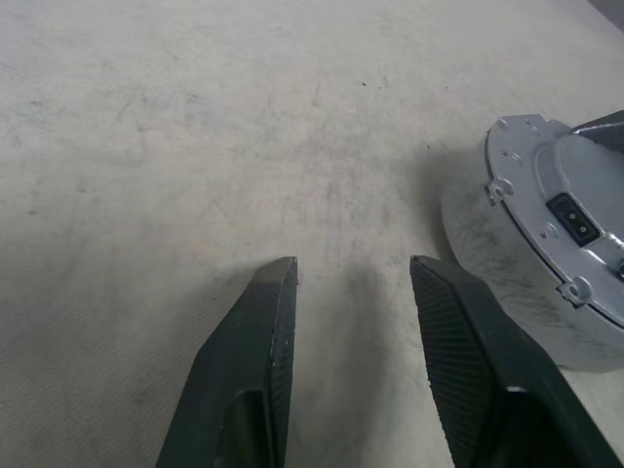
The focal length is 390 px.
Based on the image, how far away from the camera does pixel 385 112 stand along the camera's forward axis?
157 mm

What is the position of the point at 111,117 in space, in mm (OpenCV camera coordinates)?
(-56, -33, 107)

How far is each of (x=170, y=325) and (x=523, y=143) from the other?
0.385 feet

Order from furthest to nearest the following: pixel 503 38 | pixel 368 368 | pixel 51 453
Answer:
pixel 503 38 → pixel 368 368 → pixel 51 453

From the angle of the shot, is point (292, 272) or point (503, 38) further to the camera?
point (503, 38)

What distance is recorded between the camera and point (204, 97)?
123 mm

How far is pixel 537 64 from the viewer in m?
0.26

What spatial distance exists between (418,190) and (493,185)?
0.115 feet

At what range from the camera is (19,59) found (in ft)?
0.35

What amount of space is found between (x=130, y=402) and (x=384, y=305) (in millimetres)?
63

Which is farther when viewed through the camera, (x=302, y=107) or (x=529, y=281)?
(x=302, y=107)

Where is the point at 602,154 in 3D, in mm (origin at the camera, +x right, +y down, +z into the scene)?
(99, -28, 129)

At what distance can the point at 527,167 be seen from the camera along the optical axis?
0.11 meters

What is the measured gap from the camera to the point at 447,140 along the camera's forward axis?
16.1cm

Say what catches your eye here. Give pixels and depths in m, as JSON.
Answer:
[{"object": "motor housing", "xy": [506, 263], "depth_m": 0.100}]

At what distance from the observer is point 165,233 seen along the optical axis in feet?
0.31

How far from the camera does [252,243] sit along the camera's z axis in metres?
0.10

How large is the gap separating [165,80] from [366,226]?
0.08 m
